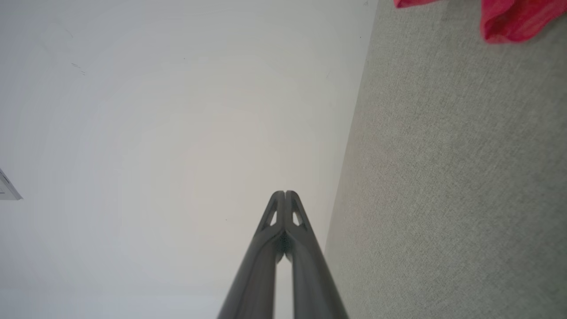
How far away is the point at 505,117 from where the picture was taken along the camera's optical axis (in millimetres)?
120

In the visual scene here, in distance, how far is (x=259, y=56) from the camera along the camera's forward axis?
1.697 feet

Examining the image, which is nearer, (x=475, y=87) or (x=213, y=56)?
(x=475, y=87)

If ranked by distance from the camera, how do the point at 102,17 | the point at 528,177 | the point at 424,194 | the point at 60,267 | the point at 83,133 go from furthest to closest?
the point at 60,267 > the point at 83,133 > the point at 102,17 > the point at 424,194 > the point at 528,177

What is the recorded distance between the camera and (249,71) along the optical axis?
53.0 cm

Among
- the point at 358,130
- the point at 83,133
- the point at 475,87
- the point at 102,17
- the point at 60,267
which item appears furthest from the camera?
the point at 60,267

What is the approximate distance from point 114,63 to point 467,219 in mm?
671

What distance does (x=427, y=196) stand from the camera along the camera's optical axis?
0.18 metres

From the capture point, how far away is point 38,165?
579 mm

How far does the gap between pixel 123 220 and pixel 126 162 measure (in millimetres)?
231

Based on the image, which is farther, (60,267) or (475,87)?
(60,267)

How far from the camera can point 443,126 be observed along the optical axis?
166mm

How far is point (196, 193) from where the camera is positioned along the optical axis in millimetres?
679

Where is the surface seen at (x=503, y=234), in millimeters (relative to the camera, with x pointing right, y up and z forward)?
(127, -45, 120)

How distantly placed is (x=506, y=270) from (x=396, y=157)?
127mm

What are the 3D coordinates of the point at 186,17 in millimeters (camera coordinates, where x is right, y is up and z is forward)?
(-207, 300, 463)

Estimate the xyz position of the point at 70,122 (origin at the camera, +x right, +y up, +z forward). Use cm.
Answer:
(-55.1, 8.8, 54.7)

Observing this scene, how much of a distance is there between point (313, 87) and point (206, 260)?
28.85 inches

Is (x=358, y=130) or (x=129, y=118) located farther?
(x=129, y=118)

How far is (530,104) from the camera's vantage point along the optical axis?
10.7 cm

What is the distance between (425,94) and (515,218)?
11.4 centimetres

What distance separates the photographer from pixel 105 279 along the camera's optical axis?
839 mm

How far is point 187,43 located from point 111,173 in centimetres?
43.8
